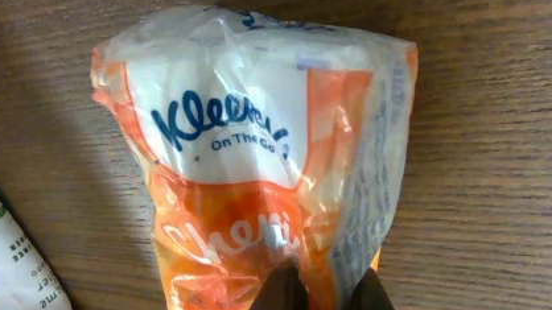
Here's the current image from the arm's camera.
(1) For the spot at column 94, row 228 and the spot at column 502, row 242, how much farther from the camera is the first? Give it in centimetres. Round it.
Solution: 6 centimeters behind.
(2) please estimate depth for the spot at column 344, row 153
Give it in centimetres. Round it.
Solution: Depth: 7 centimeters.
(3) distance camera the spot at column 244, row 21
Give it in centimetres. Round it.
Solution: Roughly 7 centimeters.
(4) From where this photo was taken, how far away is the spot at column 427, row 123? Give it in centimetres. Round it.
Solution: The spot at column 427, row 123 sits about 8 centimeters away.
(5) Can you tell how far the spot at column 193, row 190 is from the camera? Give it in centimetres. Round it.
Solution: The camera is 8 centimeters from the spot at column 193, row 190.
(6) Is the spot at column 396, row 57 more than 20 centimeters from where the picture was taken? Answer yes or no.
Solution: no
